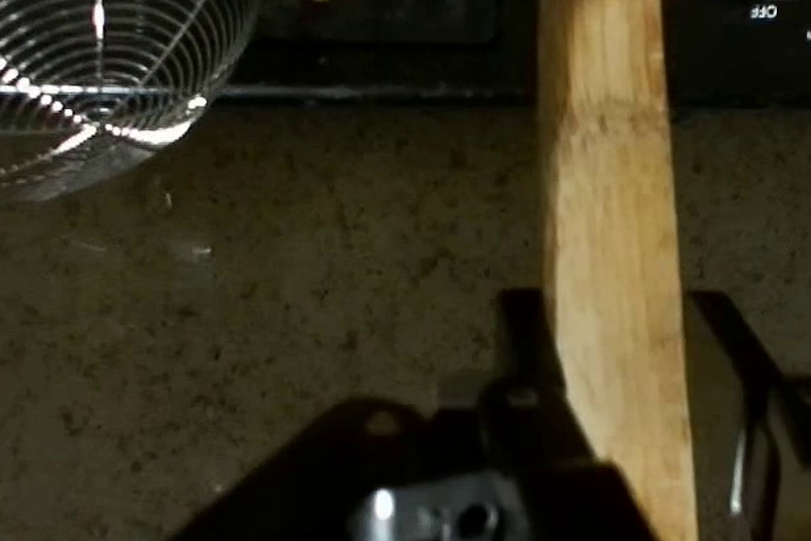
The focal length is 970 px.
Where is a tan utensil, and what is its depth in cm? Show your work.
Pixel: (604, 129)
Opposite edges: (543, 175), (672, 166)
Apparent size = √((672 − 543)² + (175 − 166)²) = 129 px
True size ≈ 2.3 cm
Distance from the camera = focal length × true size ÷ apparent size = 970 × 2.3 ÷ 129 = 17.3 cm
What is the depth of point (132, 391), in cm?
44.3
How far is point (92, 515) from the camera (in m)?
0.436
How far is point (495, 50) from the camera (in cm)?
38.7
